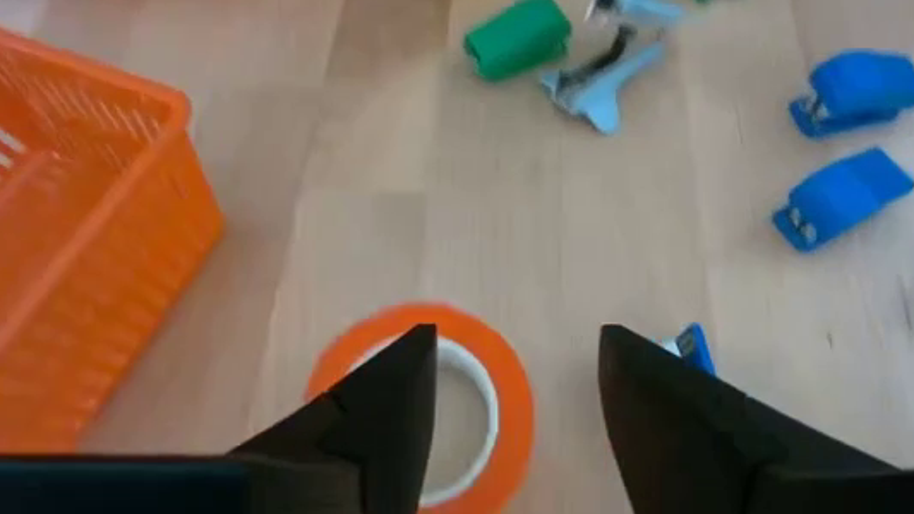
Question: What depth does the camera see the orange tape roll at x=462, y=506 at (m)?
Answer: Close to 0.132 m.

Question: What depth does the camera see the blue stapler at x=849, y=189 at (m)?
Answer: Close to 0.163 m.

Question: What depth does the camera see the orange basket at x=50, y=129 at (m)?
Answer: Close to 0.202 m.

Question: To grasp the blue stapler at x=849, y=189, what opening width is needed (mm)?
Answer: Roughly 19 mm.

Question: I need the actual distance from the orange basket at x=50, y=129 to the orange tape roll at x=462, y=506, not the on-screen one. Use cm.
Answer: About 19.8 cm, straight-line.

